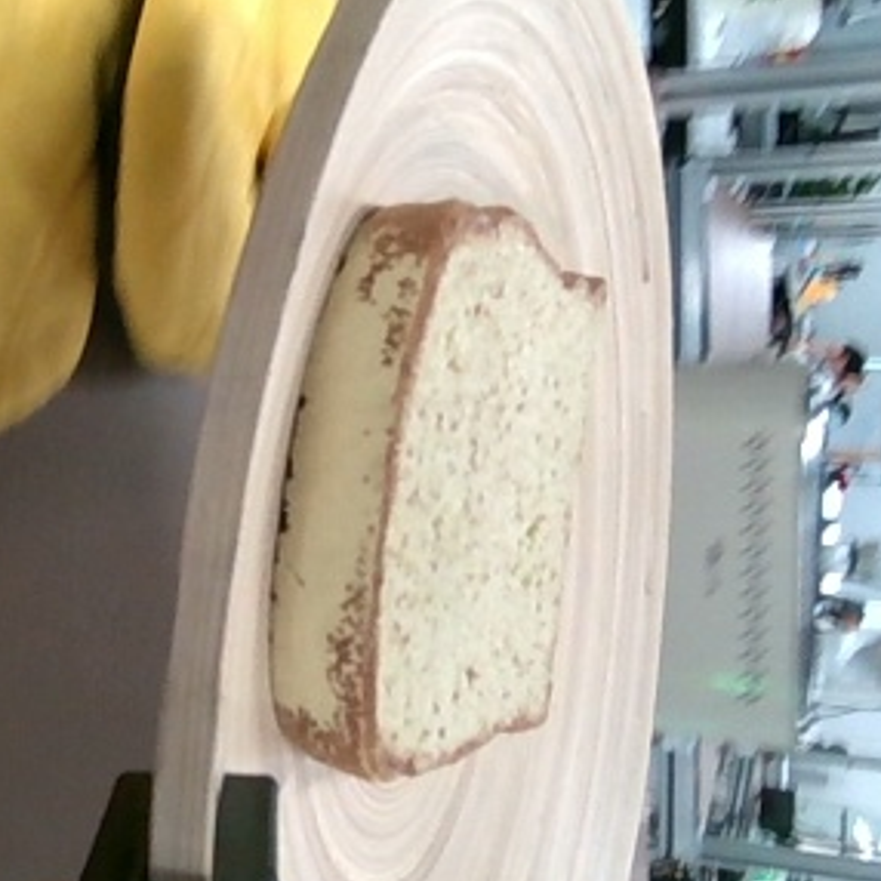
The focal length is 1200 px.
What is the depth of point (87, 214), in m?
0.29
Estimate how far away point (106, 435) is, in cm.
32.8
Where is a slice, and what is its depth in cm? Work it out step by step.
Location: (423, 534)
Edges: (392, 774), (471, 207)
Size in the image = √((471 - 392)² + (774 - 207)²) = 572 px
Real size ≈ 10.0 cm
Depth = focal length × real size / size in the image = 1200 × 10.0 / 572 = 21.0 cm
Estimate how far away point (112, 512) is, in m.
0.33
